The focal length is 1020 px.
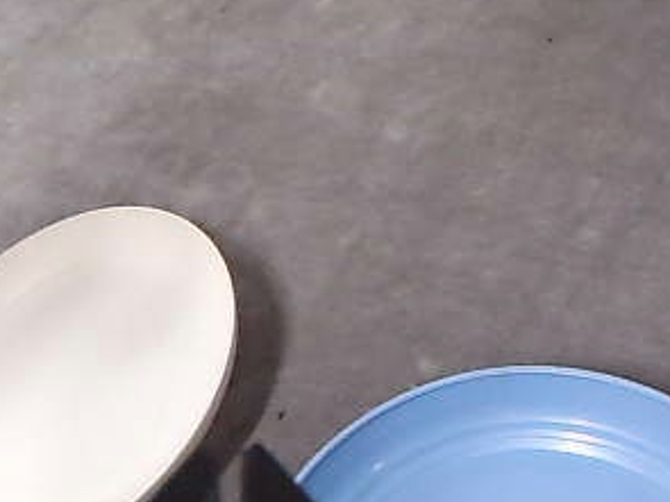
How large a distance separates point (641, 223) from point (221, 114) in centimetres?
25.7

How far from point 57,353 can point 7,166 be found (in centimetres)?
18.2

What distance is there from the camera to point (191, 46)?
65.6cm

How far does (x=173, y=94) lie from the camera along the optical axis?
63.2 centimetres

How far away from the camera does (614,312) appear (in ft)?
1.406

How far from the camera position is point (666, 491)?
373mm

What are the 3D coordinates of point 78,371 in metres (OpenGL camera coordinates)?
(-0.129, -0.061, -0.508)

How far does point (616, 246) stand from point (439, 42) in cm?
17.7

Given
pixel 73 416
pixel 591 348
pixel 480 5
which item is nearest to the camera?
pixel 591 348

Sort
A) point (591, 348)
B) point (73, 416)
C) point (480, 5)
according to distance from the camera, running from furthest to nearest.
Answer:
point (480, 5), point (73, 416), point (591, 348)

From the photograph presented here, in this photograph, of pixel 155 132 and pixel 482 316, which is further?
pixel 155 132

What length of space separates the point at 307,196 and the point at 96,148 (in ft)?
0.553

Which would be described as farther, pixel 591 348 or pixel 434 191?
pixel 434 191

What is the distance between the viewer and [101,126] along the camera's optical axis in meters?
0.641

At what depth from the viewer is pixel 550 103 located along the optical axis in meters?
0.510

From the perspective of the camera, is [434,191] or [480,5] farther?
[480,5]

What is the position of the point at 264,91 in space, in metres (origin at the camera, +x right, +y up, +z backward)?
(-0.041, 0.094, -0.600)

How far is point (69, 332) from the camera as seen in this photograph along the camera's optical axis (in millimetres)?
529

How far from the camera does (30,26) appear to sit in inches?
29.67

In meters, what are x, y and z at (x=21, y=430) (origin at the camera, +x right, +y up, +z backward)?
(-0.155, -0.089, -0.495)

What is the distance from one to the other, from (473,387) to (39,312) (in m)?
0.258

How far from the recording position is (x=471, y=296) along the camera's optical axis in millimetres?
458

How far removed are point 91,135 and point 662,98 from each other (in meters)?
0.338
